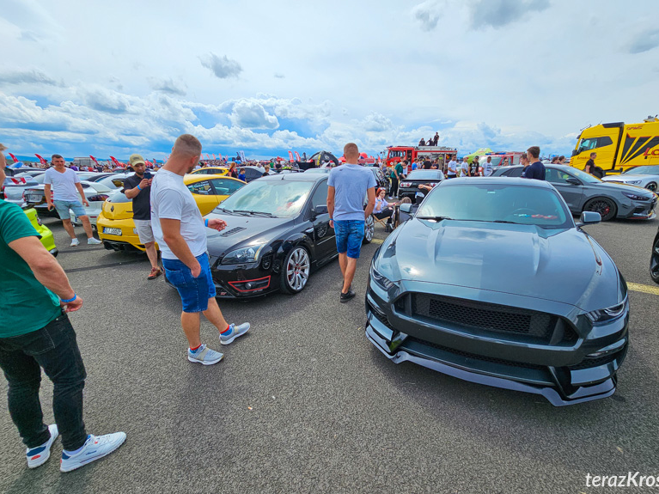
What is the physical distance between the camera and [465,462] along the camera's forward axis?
5.25 ft

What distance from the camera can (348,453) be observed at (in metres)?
1.69

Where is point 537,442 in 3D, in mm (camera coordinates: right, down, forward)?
(1227, 1150, 1689)

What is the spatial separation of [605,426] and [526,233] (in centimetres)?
144

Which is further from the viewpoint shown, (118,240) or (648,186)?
(648,186)

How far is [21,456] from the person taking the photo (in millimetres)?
1798

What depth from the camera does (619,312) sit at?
1.73 metres

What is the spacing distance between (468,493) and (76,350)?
222cm

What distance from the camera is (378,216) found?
21.5ft

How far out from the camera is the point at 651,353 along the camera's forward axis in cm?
236

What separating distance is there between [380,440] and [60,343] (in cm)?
183

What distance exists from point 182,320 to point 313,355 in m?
1.10

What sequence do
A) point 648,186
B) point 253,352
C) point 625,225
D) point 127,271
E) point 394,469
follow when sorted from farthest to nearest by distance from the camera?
point 648,186, point 625,225, point 127,271, point 253,352, point 394,469

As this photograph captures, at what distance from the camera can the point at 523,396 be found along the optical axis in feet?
6.61

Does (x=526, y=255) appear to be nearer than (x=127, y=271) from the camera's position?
Yes

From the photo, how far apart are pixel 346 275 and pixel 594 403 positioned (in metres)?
2.37

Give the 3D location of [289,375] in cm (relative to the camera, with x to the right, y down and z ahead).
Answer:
(-32, 102, 237)

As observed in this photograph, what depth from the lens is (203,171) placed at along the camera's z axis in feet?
46.6

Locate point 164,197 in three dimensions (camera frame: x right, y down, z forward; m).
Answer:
(-1.12, -0.34, 2.05)

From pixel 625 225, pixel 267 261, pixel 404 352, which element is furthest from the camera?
pixel 625 225

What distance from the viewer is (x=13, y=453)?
5.96 ft

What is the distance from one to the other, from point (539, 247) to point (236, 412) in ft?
8.28
